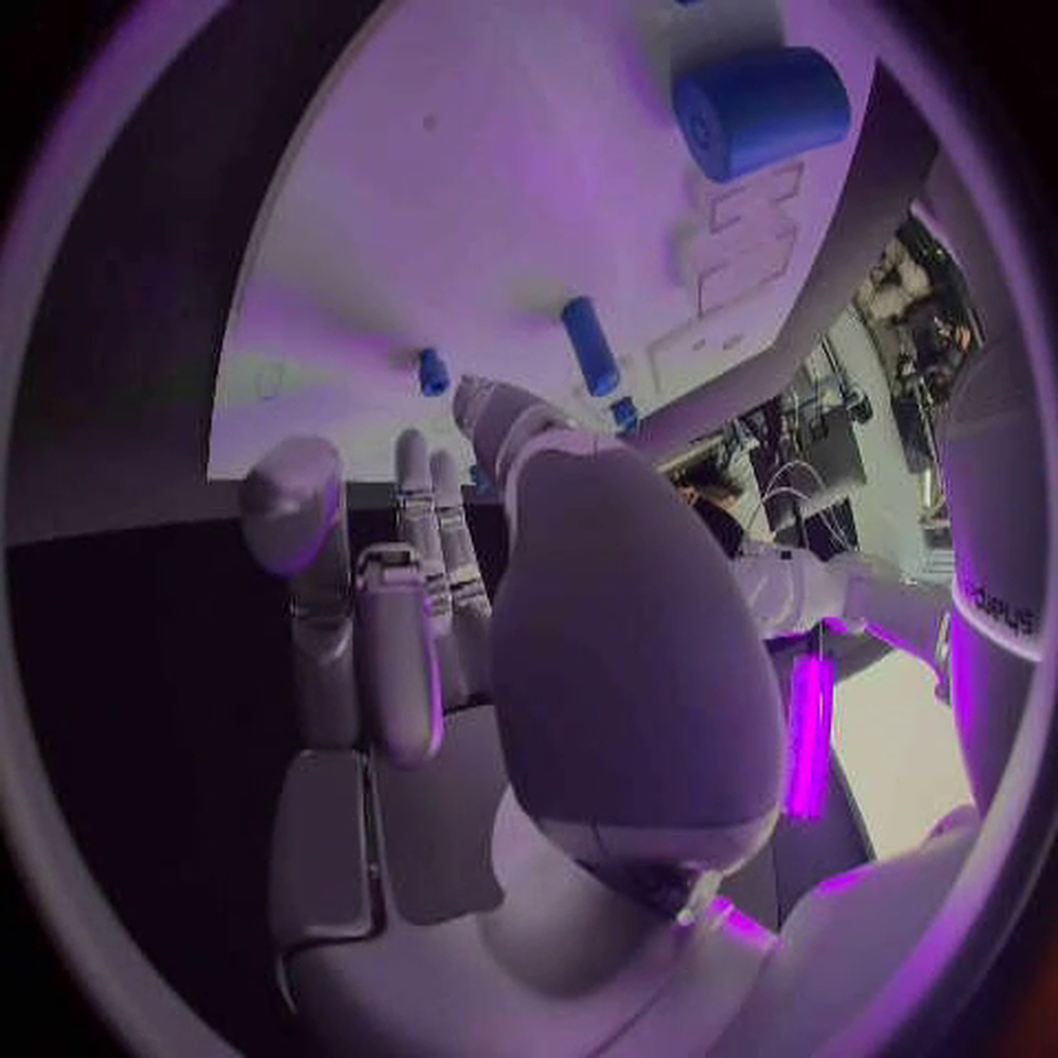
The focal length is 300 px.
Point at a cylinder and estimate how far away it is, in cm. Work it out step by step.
Location: (600, 373)
Opposite edges: (574, 301), (607, 392)
Apparent span = sqrt((607 - 574)^2 + (392 - 301)^2) = 97 px
True span: about 4.0 cm
Distance = focal length * true span / apparent span = 300 * 4.0 / 97 = 12.4 cm
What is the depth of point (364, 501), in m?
0.282
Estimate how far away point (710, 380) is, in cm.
31.9
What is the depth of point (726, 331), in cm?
19.6
